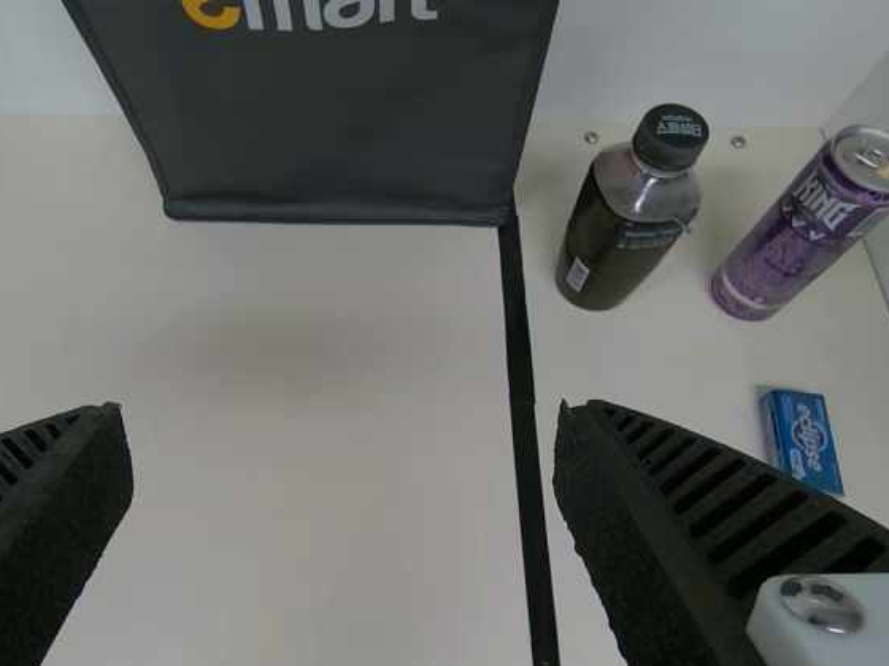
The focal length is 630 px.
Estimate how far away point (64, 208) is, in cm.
54.6
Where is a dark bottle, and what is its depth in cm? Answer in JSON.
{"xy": [623, 222], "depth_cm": 40.7}
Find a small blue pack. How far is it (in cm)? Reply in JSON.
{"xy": [802, 441], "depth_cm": 44.2}
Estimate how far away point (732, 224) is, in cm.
55.1
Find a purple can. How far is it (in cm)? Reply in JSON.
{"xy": [807, 232], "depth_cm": 41.2}
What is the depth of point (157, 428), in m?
0.461
